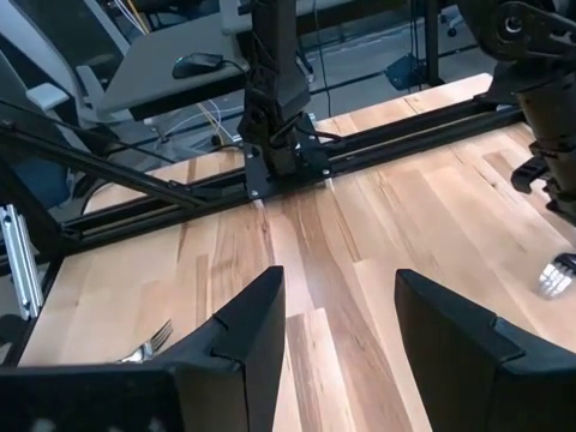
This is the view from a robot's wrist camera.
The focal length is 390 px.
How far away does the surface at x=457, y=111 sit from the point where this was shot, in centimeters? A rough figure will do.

60 centimeters.

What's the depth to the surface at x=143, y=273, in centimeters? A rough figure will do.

53 centimeters.

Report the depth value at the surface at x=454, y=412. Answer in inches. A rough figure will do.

3 inches.

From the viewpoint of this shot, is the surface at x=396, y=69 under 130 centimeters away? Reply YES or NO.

NO.

